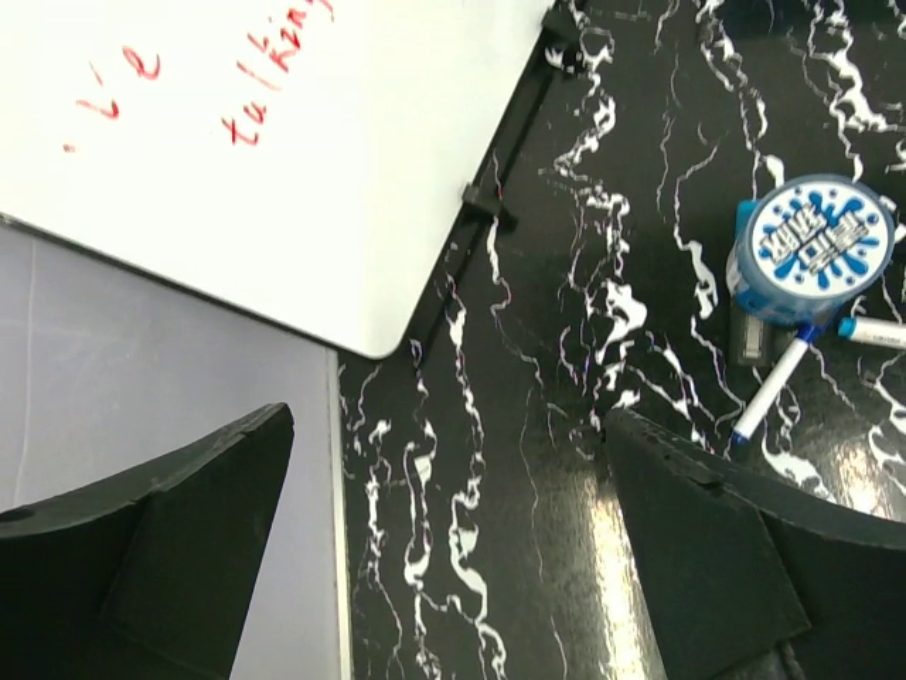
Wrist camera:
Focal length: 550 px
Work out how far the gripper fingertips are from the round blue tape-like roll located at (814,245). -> Roughly 0.226 m
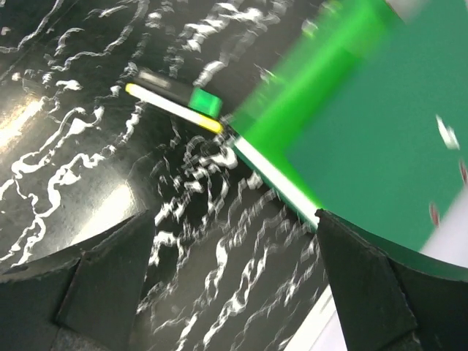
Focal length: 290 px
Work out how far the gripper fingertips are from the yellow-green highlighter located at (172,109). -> Roughly 0.254 m
